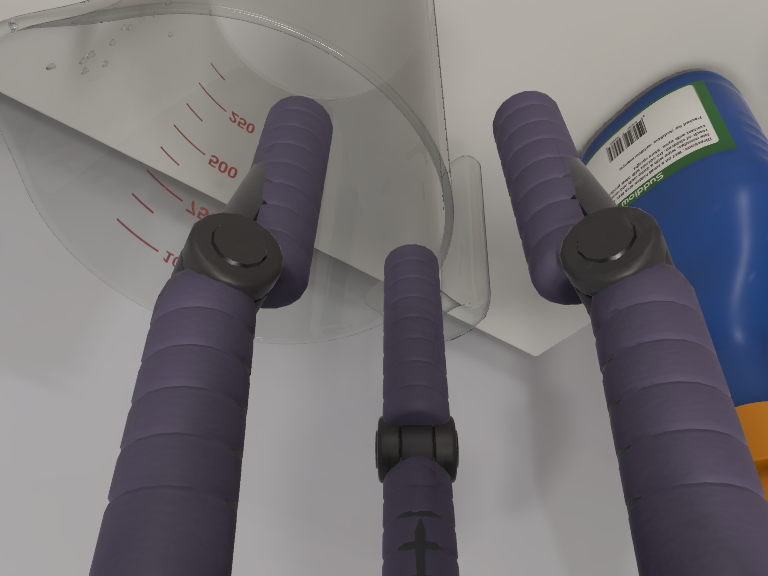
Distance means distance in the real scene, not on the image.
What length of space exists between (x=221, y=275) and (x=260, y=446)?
0.868 feet

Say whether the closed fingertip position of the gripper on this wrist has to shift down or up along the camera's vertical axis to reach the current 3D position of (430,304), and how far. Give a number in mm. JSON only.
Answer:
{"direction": "down", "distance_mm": 21}

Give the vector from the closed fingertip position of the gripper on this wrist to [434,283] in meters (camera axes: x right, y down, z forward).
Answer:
(0.006, 0.016, 0.017)

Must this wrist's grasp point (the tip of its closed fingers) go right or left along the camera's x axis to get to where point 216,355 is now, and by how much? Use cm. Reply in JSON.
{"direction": "left", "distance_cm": 2.7}

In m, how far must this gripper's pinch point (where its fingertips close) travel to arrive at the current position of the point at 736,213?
0.15

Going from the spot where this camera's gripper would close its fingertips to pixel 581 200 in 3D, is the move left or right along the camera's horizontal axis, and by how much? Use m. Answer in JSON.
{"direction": "right", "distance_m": 0.025}

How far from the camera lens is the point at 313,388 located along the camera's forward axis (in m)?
0.37

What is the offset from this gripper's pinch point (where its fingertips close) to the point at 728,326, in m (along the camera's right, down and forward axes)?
(0.112, 0.030, 0.080)

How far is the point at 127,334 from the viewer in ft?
1.05

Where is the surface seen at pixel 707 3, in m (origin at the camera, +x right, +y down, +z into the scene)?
(0.136, -0.120, 0.256)

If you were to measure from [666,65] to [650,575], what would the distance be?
0.897 ft

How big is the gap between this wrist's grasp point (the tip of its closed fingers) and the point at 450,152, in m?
0.20

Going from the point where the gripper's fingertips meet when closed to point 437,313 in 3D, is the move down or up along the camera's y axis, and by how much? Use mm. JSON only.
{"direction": "down", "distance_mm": 23}

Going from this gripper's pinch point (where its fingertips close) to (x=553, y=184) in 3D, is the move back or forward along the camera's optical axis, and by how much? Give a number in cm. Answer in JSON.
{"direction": "back", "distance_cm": 2.9}

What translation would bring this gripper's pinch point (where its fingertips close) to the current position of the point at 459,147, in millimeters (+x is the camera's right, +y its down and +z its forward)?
(34, -57, 191)

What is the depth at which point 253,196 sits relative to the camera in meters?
0.10

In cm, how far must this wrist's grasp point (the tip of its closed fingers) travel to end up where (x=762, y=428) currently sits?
13.4

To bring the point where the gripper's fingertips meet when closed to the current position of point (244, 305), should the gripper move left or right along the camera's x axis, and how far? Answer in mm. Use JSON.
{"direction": "left", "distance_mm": 25}

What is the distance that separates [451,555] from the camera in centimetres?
10.8

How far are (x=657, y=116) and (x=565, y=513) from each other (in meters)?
0.28
